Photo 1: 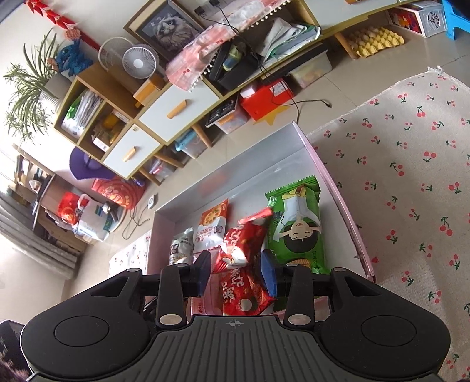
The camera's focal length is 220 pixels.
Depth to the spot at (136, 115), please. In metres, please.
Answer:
0.949 m
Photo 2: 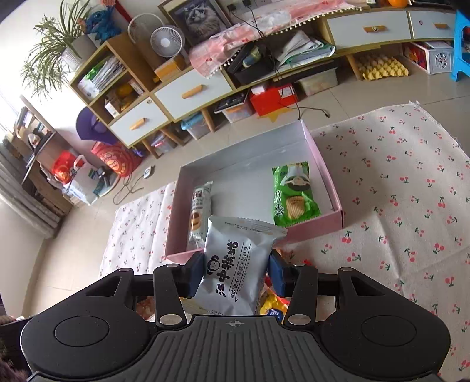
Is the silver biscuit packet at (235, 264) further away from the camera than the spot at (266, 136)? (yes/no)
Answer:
no
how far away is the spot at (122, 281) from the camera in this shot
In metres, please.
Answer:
0.075 m
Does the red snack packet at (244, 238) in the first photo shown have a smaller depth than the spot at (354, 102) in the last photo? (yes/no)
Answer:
yes
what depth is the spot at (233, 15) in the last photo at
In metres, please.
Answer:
0.836 m
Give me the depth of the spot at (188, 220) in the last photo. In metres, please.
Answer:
0.381 m
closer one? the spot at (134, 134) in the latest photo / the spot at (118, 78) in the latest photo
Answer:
the spot at (118, 78) in the latest photo
